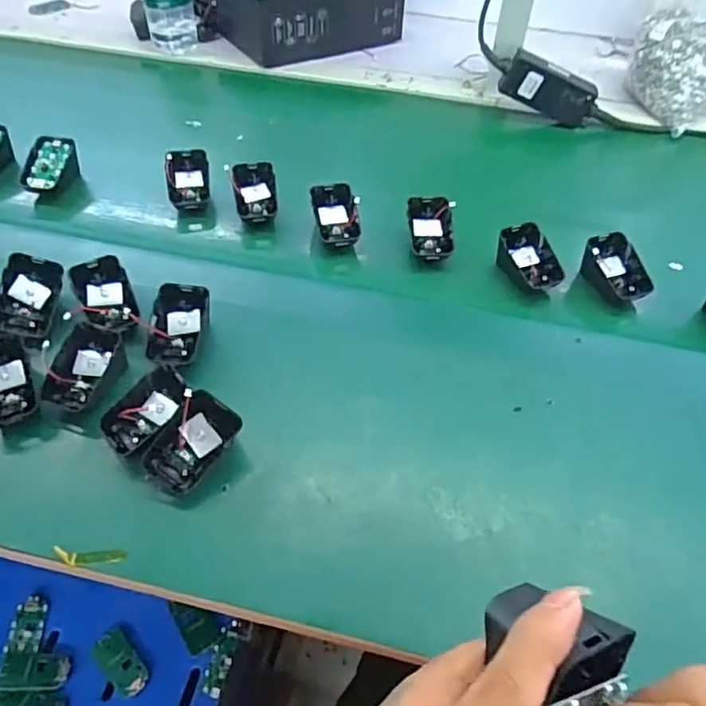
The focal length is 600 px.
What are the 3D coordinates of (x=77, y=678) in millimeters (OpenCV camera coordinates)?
(-255, 301, 559)

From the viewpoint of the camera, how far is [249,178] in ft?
2.10

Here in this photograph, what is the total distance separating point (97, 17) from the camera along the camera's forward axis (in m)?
1.00

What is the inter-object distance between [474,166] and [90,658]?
30.44 inches

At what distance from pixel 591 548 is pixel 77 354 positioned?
41.1cm

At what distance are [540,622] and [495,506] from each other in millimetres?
242

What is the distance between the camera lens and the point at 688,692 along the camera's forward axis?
0.619 ft

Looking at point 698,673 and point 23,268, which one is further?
point 23,268

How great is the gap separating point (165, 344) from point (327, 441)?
154 mm

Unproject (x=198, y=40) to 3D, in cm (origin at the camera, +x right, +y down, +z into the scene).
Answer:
(-23.5, -47.4, 91.5)

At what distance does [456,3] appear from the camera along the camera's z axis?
37.88 inches

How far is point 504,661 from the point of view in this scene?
18.7 cm

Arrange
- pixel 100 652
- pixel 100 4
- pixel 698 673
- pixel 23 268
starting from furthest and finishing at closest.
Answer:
pixel 100 4 → pixel 100 652 → pixel 23 268 → pixel 698 673

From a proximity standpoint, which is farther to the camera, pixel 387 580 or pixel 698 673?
pixel 387 580

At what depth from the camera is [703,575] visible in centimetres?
41.5

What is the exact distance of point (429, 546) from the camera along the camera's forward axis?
0.41 metres

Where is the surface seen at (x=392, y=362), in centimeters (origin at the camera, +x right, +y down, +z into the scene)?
(3.6, 0.9, 55.1)

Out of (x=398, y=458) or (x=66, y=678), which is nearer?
(x=398, y=458)

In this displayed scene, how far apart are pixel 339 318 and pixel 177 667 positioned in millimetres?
358

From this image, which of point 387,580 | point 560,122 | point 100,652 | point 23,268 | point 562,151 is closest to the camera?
point 387,580

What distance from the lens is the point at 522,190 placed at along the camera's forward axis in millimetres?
889

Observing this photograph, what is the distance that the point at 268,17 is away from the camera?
0.81 meters

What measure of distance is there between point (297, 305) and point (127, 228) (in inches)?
7.83
